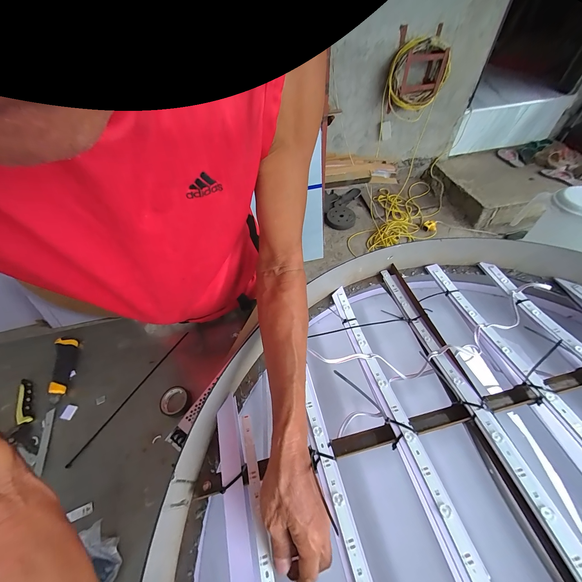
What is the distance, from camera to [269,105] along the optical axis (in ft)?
0.675

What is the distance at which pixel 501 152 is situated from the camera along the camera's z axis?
1818mm

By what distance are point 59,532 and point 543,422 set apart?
22.68 inches

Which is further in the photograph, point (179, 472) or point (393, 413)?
point (393, 413)

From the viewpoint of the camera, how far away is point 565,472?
1.216ft

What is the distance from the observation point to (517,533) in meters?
0.347

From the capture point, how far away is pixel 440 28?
4.185 feet

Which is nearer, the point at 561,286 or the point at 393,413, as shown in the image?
the point at 393,413

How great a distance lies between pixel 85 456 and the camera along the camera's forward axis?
1.500ft

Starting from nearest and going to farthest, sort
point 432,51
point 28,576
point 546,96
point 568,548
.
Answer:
point 28,576
point 568,548
point 432,51
point 546,96

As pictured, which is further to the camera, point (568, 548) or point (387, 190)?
point (387, 190)

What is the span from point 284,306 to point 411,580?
15.49 inches

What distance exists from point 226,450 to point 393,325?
40.7cm

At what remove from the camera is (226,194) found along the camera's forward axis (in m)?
0.258

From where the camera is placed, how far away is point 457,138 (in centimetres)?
172.8

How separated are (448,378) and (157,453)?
1.650 feet

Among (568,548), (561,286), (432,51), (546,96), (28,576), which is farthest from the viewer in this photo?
(546,96)

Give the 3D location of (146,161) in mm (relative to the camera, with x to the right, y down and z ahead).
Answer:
(-111, -99, 198)

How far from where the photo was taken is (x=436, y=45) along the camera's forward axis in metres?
1.318

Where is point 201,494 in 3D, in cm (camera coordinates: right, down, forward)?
(-12.2, 27.6, 34.8)

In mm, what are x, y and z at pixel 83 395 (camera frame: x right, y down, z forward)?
(-425, 214, 525)

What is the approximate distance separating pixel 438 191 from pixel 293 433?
2.118 meters

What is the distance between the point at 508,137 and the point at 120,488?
2.555 m
